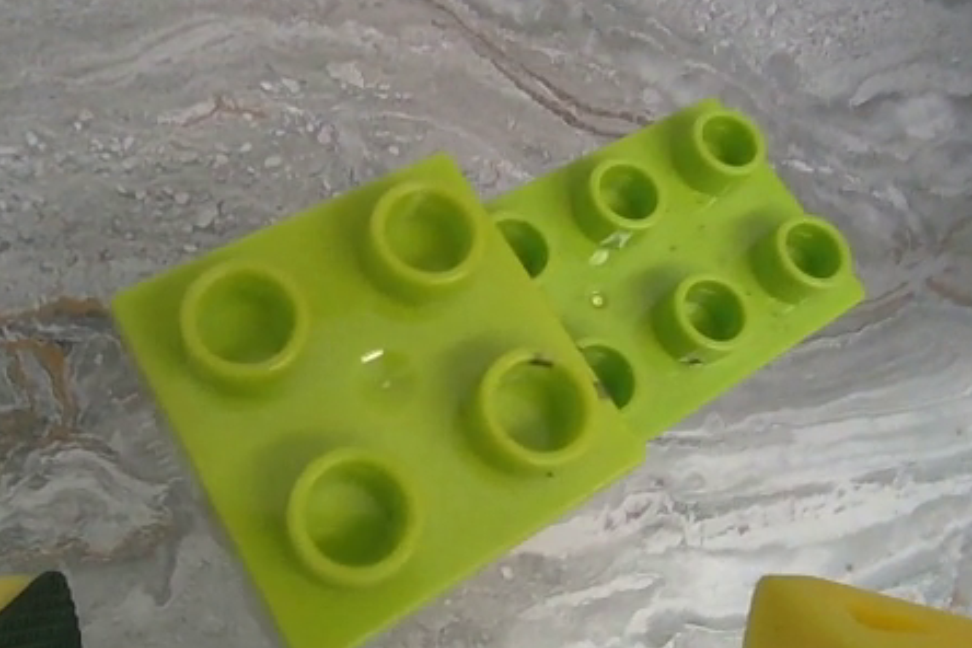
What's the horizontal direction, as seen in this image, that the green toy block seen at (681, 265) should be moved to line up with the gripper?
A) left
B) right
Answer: A
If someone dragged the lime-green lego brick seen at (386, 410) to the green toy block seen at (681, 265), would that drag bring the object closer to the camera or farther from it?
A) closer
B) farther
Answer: B
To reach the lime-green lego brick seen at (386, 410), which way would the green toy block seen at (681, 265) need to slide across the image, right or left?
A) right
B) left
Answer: B
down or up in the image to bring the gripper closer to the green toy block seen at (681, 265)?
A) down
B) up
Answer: B
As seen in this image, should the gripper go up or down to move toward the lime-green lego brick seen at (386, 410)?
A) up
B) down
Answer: A
